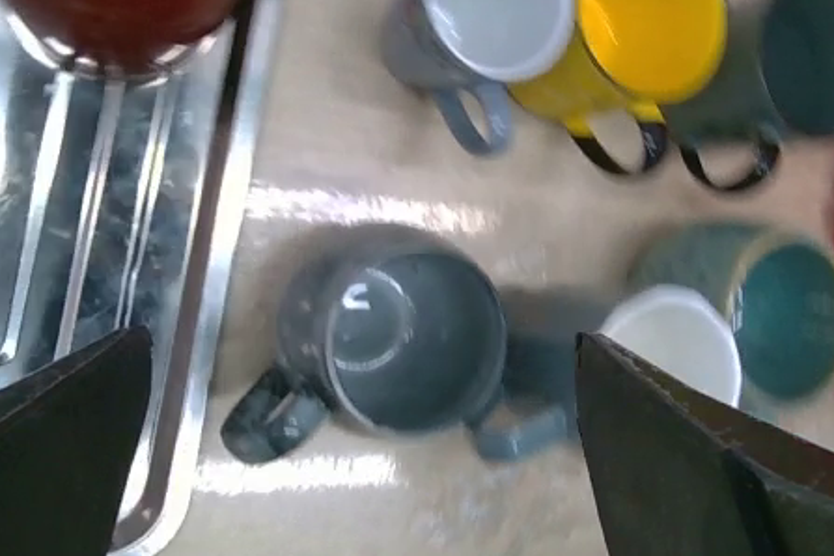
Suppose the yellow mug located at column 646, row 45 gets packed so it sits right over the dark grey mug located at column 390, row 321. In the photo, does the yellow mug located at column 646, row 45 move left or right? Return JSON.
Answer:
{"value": "left"}
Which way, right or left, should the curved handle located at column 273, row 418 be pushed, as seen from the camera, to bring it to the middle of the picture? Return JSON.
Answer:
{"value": "right"}
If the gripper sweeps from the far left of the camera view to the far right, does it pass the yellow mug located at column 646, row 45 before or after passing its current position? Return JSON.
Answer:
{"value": "after"}
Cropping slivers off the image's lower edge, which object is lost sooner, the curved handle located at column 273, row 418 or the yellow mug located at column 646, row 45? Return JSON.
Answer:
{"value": "the curved handle"}
